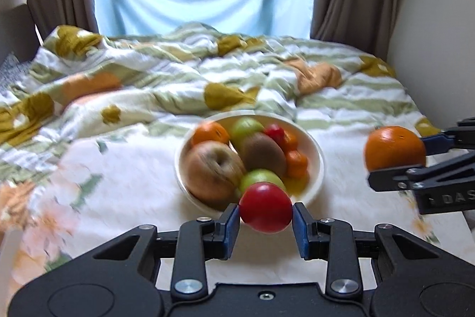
Input: In image pixels, stepping by dx = x of the green apple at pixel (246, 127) minus x of the large orange at pixel (391, 146) moves you which way, right or left?
Output: Left.
Input: Suppose the large orange at pixel (391, 146) gets carried past the small red fruit at pixel (265, 207) to its far side. Would it go left or right across the image?
Output: Left.
Input: To tow the white bowl at pixel (309, 146) further from the centre of the photo, which side of it should the rope be tied to, left or right?
Output: Right.
Input: If the white bowl at pixel (309, 146) were slid straight up to the top edge of the photo, would it still be in the left half?
Output: No.
Input: If a radar at the camera scanned the scene, which of the green apple or the large orange at pixel (391, 146) would give the shorter echo delay?
Output: The large orange.
